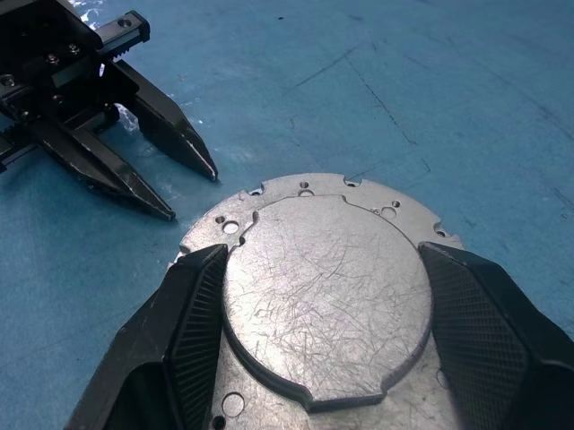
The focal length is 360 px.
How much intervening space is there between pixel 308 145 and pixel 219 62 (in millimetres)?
99

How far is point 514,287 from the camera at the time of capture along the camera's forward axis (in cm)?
7.1

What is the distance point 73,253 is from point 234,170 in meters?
0.082

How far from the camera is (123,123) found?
20.1cm

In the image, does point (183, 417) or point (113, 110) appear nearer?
point (183, 417)

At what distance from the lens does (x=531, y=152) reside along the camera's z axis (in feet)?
0.622

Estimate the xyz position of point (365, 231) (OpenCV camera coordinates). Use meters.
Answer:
(0.024, 0.005, 0.104)

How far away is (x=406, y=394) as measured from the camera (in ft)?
0.264

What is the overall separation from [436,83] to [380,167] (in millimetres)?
88

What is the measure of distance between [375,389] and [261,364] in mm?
26

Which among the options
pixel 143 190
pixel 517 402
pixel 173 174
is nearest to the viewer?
pixel 517 402

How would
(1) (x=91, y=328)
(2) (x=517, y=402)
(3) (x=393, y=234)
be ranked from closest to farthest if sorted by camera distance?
1. (2) (x=517, y=402)
2. (3) (x=393, y=234)
3. (1) (x=91, y=328)

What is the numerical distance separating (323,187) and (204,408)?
0.252ft

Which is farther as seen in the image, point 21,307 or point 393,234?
point 21,307

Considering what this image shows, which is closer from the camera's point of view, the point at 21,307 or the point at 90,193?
the point at 21,307

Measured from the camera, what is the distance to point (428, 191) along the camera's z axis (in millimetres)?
174

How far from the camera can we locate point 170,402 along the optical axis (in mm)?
62

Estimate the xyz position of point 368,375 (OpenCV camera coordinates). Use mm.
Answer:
(19, 36, 80)

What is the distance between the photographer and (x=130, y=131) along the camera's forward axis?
0.198m

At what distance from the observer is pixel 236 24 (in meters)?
0.269

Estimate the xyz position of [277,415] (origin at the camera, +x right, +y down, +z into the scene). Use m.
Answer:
(-0.002, 0.044, 0.078)

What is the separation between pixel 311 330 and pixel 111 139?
16.5 cm

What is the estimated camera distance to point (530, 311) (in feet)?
0.215
